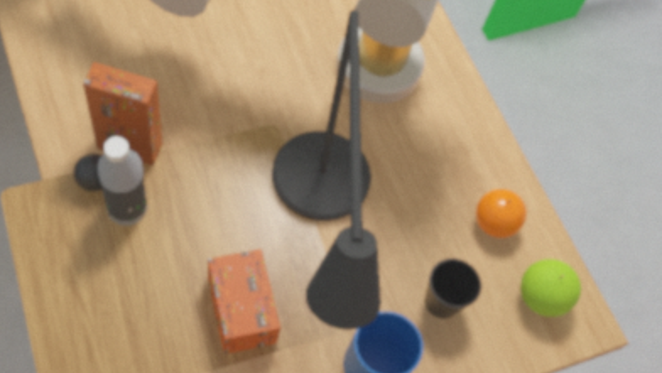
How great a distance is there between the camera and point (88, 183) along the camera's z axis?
1221 millimetres

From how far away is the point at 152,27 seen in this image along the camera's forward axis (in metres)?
1.41

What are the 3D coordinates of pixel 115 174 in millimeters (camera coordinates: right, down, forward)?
(-282, -15, 1123)

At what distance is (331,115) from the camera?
3.956ft

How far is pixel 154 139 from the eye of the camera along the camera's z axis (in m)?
1.24

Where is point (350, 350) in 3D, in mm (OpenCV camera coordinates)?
(24, 212, 1136)

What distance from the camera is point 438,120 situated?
1.40m

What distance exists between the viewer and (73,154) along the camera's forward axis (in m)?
1.29

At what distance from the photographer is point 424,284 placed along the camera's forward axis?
1265 mm

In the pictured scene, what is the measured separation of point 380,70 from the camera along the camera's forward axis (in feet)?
4.47

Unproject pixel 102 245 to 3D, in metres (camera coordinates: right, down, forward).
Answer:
(-0.328, 0.085, 1.226)

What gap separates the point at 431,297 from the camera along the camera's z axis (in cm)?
119.6
